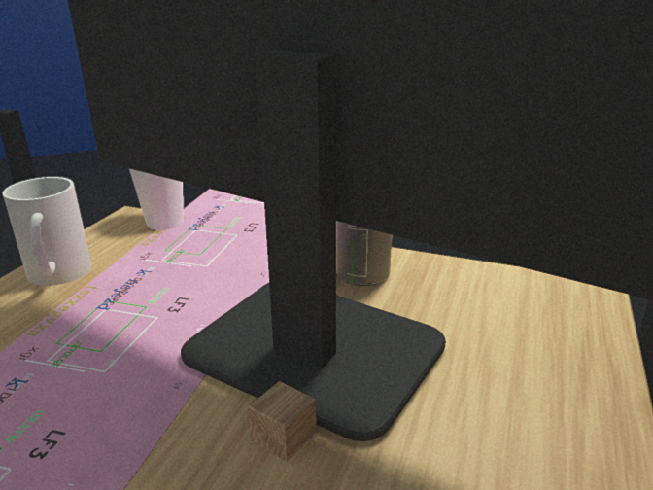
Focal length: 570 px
When you look at this photo, can you tell me which of the two, the monitor at 412,154 or the mug at 51,227, is positioned farther away from the camera that took it?
Answer:
the mug
I'm wondering how far point 538,16 is from the cup at 158,199.
Answer:
57 centimeters
Guess how far point 344,439 is from the lens.
Answer:
45 centimeters
Please report the distance between the lens and the block at 282,420.
Answer:
42 centimeters
What distance is the cup at 158,199 from the camera at?
Answer:
78 centimeters
How far is point 317,473 from me, looking through this camera?
Answer:
42 centimeters
